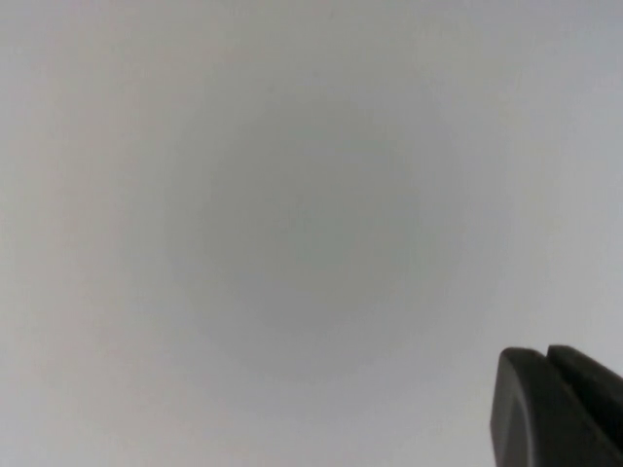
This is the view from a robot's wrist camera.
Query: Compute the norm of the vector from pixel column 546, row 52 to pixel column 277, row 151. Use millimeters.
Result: Around 175 millimetres.
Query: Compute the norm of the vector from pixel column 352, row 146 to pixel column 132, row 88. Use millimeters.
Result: Around 141 millimetres.
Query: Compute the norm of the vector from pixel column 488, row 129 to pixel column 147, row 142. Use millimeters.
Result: Around 213 millimetres.
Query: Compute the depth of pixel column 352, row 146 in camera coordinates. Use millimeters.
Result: Maybe 372 millimetres.
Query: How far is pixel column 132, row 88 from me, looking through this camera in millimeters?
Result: Maybe 368 millimetres.
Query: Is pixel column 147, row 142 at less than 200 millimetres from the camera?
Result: no
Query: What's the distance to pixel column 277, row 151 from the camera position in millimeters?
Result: Roughly 373 millimetres.
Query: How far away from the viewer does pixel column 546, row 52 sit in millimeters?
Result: Roughly 366 millimetres from the viewpoint.
